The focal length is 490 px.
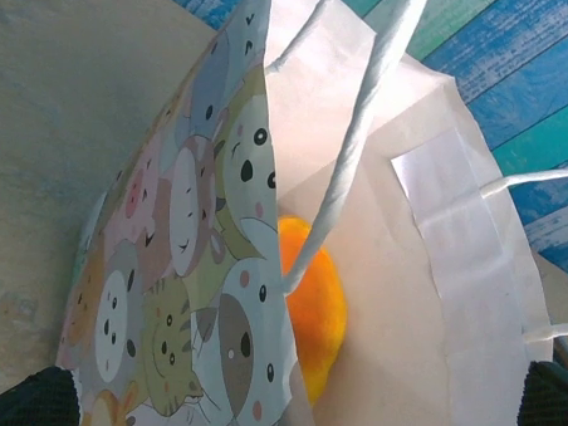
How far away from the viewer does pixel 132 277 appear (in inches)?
8.56

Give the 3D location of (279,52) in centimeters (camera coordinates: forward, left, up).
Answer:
(21.3, 0.2, 6.9)

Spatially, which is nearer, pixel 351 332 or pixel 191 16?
pixel 351 332

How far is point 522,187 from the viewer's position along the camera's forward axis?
75.7 cm

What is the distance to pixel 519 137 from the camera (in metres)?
0.68

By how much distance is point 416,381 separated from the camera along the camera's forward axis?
9.39 inches

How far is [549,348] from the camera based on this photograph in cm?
19.9

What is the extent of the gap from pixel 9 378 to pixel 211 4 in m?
0.44

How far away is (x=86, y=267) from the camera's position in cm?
29.2

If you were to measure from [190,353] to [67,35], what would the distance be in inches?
15.21

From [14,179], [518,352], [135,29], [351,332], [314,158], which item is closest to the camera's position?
[518,352]

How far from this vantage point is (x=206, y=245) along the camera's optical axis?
16.6cm

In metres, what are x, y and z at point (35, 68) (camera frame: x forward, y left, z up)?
(0.414, 0.207, 0.121)

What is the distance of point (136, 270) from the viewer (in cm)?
21.5

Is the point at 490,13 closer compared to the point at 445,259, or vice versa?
the point at 445,259

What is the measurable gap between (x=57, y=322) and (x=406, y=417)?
9.56 inches

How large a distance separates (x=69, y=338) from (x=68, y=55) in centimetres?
27.5

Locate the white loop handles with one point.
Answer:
[375, 94]
